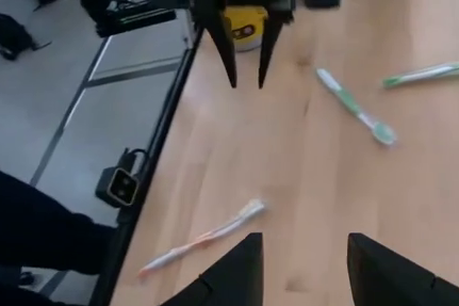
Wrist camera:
Query: Left of the end effector or right of it, where's the toothbrush at pixel 383,133? Reply in plain English.
Result: The side of the gripper that the toothbrush at pixel 383,133 is on is the right.
Query: How far does the hand need to go straight ahead to be even with the toothbrush at pixel 383,133? Reply in plain English.
Result: To be level with the toothbrush at pixel 383,133, the gripper must still advance 32 centimetres.
